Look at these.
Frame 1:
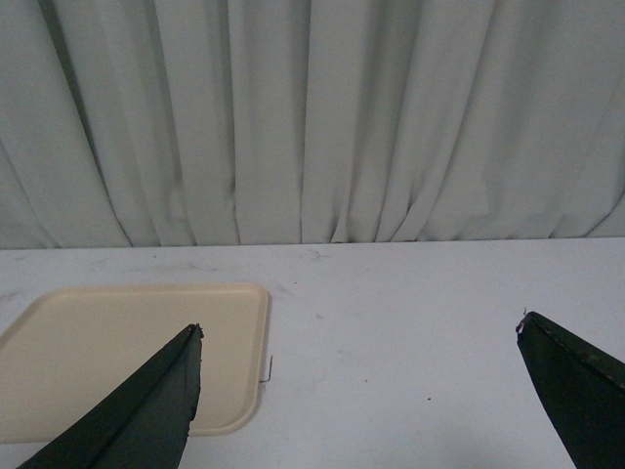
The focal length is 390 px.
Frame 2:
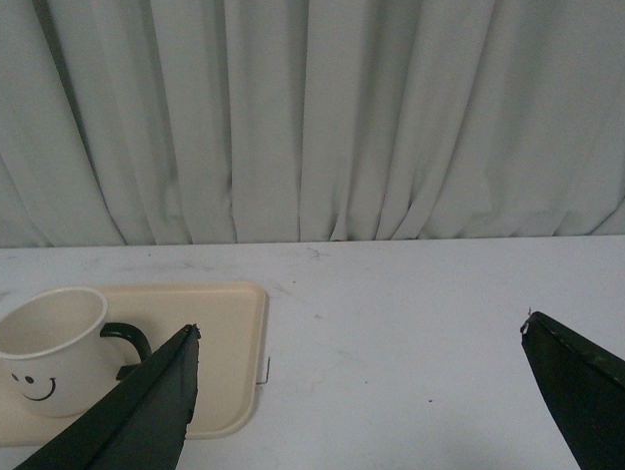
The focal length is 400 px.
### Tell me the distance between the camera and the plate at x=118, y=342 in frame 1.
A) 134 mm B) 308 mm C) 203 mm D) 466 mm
D)

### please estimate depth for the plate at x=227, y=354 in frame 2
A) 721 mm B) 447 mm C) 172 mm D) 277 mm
B)

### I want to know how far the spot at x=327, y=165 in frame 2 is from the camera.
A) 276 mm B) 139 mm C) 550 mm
C)

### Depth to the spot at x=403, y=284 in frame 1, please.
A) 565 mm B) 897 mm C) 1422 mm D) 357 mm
A)

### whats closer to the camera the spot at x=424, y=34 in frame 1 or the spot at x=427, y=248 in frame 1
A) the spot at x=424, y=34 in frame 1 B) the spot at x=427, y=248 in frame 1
A)

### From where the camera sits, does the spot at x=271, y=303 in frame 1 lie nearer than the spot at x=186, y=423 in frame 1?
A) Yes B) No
B)

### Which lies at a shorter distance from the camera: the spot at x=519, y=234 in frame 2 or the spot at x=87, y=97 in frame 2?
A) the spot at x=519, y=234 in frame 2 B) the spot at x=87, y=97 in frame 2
B)

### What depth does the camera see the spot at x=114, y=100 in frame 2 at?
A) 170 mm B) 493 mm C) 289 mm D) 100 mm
B)

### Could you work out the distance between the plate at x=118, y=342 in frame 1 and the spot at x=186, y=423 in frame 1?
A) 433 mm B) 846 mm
A)

